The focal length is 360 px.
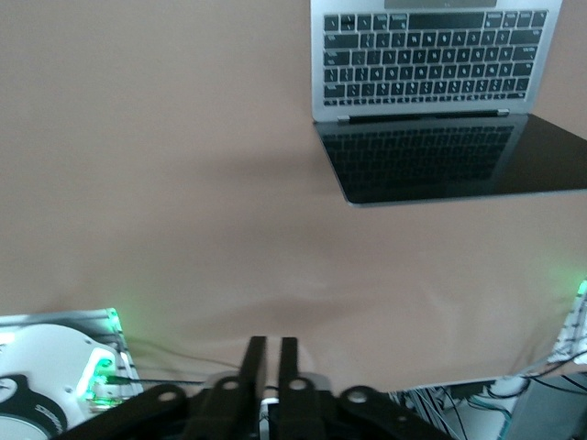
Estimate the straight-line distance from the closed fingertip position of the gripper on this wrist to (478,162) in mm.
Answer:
300

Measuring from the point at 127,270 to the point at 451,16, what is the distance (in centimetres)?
54.6

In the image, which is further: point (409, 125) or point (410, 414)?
point (409, 125)

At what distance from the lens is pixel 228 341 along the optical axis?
607 mm

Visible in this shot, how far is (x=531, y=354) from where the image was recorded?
0.719m

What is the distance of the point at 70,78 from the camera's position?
0.403 m

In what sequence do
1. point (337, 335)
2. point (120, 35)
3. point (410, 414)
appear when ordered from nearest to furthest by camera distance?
point (410, 414)
point (120, 35)
point (337, 335)

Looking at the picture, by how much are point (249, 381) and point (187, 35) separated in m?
0.399

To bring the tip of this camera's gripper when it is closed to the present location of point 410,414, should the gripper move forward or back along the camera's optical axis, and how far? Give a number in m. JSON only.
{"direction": "back", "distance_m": 0.063}

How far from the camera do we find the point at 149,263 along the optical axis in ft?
1.719

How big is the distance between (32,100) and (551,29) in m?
0.630

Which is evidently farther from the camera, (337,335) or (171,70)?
(337,335)

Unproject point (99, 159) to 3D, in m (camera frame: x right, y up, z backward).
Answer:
(-0.250, 0.082, -0.448)

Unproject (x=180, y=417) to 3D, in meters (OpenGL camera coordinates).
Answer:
(-0.035, -0.059, -0.107)

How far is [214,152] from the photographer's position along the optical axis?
46.1cm

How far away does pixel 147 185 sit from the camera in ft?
1.542

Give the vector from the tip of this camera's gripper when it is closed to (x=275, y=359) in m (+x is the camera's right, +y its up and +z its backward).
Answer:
(-0.027, -0.182, -0.474)

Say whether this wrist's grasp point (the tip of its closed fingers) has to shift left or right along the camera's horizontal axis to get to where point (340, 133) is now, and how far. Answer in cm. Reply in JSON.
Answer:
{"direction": "right", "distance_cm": 6.3}

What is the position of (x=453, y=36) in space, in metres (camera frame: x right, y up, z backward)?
(0.189, 0.227, -0.425)

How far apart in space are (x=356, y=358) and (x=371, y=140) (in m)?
0.432

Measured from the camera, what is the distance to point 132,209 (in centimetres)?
48.3

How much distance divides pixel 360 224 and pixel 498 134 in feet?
0.698

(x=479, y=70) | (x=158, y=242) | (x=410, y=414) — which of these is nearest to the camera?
(x=410, y=414)

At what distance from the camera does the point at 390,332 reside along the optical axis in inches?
25.27

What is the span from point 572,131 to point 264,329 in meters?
0.558

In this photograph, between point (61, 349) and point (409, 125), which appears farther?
point (61, 349)

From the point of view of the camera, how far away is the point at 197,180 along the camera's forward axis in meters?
0.475
